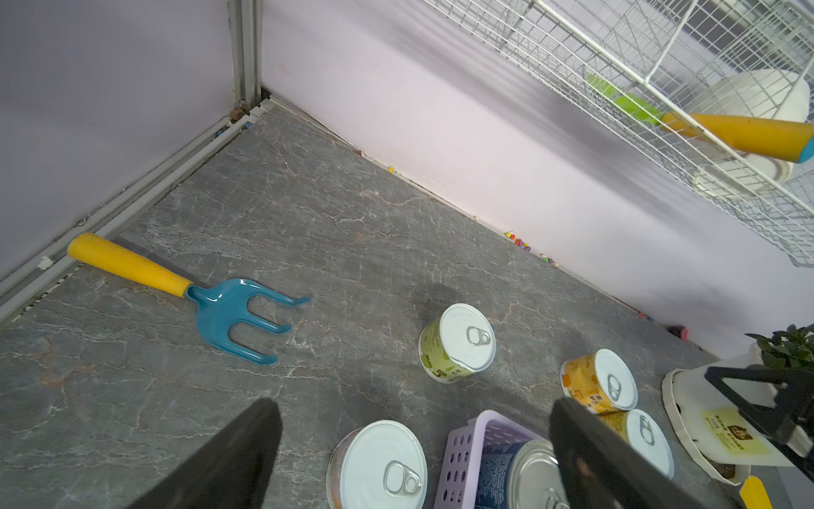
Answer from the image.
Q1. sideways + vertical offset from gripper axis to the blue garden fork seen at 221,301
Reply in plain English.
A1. The alignment correction needed for the blue garden fork seen at 221,301 in the gripper's own frame is 19.8 centimetres left and 9.2 centimetres down.

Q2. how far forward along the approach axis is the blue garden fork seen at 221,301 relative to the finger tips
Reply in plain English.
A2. In the pointing direction, the distance still to close between the jaws and the blue garden fork seen at 221,301 is 18.4 centimetres.

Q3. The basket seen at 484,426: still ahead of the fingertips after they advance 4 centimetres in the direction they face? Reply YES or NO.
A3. YES

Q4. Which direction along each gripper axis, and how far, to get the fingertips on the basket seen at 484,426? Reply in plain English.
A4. The hand-frame displacement from the fingertips to the basket seen at 484,426 is 6.9 centimetres right, 16.9 centimetres down and 10.6 centimetres forward.

